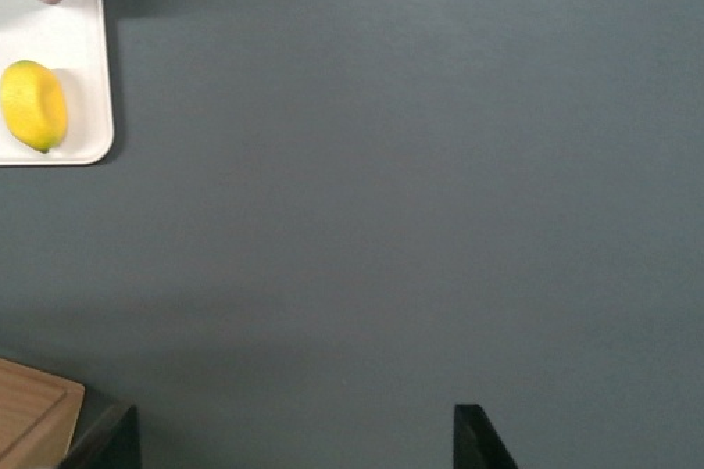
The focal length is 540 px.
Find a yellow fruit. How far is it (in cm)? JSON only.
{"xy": [32, 99], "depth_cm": 49.4}
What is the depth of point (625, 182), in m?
0.56
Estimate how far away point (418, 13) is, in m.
0.53
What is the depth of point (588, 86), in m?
0.54
